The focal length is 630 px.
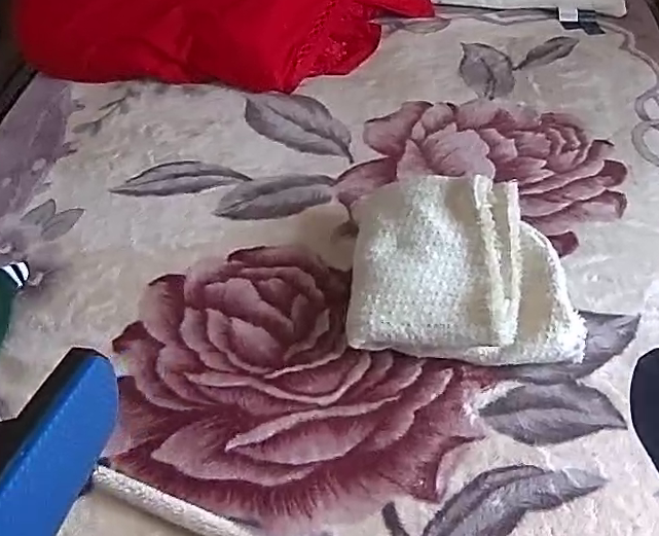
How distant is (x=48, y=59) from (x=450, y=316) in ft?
3.188

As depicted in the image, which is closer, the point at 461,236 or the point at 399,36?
the point at 461,236

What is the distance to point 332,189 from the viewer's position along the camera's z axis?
925 millimetres

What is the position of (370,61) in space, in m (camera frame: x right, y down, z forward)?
(0.076, -0.390, 1.127)

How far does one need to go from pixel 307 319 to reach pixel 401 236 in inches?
6.34

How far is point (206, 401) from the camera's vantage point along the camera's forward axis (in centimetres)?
70.2

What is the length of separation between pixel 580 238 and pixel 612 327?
0.165 metres

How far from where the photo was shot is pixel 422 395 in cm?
68.9

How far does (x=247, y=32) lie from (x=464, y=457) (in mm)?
789

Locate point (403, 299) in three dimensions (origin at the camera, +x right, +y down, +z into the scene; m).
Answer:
(0.087, 0.038, 0.733)

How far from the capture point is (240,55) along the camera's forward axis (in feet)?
3.425

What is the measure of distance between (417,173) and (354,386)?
1.296 feet

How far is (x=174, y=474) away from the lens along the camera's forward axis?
0.634 meters

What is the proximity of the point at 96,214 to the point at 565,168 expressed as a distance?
0.748 m

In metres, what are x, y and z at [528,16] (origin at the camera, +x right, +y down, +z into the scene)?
(0.429, -0.531, 1.203)

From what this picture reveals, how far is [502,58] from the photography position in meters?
1.122

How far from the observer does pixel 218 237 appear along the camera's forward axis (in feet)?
2.858

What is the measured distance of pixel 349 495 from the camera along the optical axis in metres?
0.614

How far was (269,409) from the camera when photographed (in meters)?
0.691

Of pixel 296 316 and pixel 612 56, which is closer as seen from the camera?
pixel 296 316

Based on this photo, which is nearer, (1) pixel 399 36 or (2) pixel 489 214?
(2) pixel 489 214
